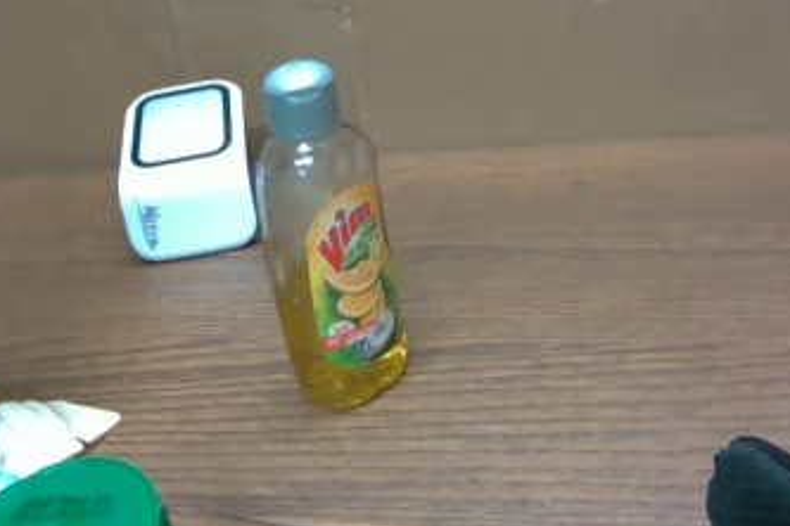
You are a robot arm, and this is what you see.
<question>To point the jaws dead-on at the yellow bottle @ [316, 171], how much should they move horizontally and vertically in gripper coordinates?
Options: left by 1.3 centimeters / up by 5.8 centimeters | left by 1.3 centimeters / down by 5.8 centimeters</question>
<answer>left by 1.3 centimeters / down by 5.8 centimeters</answer>
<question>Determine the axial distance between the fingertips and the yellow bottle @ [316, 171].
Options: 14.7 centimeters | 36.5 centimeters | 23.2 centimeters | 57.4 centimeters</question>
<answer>23.2 centimeters</answer>
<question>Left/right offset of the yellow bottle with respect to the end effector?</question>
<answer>Left by 1.3 centimeters.</answer>
